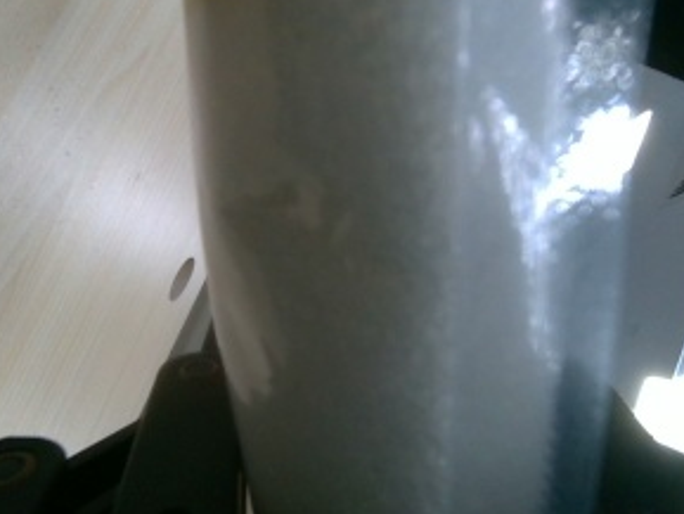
### What's the distance to the spot at (166, 240) from the camera position? Roughly is fine. Say it as you would aloud.
Seventeen inches

### Q: distance between the spot at (112, 103) and the spot at (396, 415)? Roughly is fine. Say it as you would aloud.
Ten inches

### Find the distance between the spot at (420, 247) and the camera. Roughly is fine. Say it as you would aloud.
Two inches

### What's the depth of the spot at (112, 103) in this frame? Roughly is fine. Say it as you would aloud.
Eleven inches

### The spot at (420, 247) and the spot at (166, 240): distance? Roughly is fine. Say it as you would aloud.
Sixteen inches

